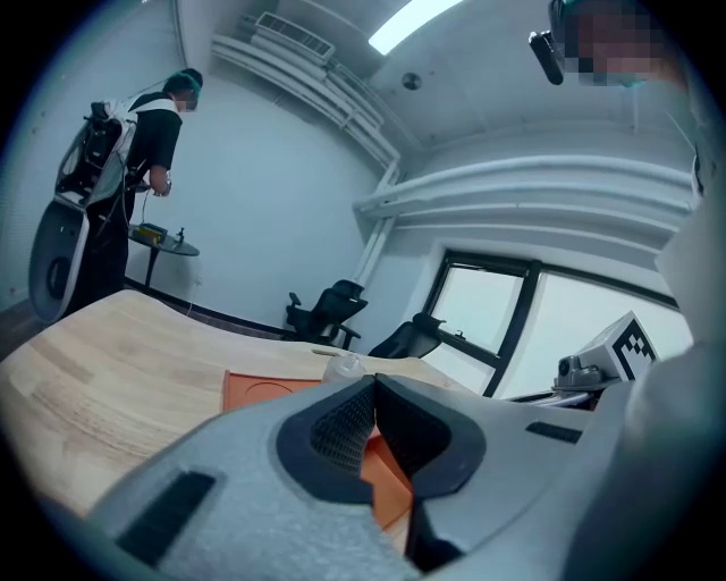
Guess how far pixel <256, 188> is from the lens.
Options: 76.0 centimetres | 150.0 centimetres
150.0 centimetres
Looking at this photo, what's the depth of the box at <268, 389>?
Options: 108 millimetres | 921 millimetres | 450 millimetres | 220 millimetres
220 millimetres
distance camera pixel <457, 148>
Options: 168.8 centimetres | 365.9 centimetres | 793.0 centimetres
168.8 centimetres
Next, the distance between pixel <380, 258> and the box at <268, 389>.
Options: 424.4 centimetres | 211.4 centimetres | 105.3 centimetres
211.4 centimetres
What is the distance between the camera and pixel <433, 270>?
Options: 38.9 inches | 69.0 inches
69.0 inches
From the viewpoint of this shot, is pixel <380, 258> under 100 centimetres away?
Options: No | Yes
No
